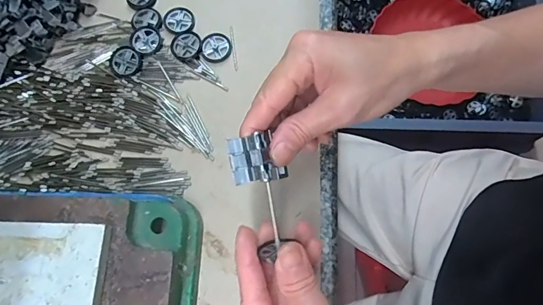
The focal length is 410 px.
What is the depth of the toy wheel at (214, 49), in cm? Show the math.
Opposite edges: (201, 48), (232, 48)
Actual span ≈ 2.7 cm
Apparent span = 232 - 201 = 31 px
Depth = focal length * actual span / apparent span = 410 * 2.7 / 31 = 35.7 cm
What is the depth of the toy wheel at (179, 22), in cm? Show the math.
Opposite edges: (162, 20), (195, 20)
Actual span ≈ 2.9 cm
Apparent span = 195 - 162 = 33 px
Depth = focal length * actual span / apparent span = 410 * 2.9 / 33 = 36.0 cm
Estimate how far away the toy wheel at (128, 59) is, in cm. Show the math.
Opposite edges: (109, 61), (143, 61)
Actual span ≈ 2.9 cm
Apparent span = 143 - 109 = 34 px
Depth = focal length * actual span / apparent span = 410 * 2.9 / 34 = 35.0 cm
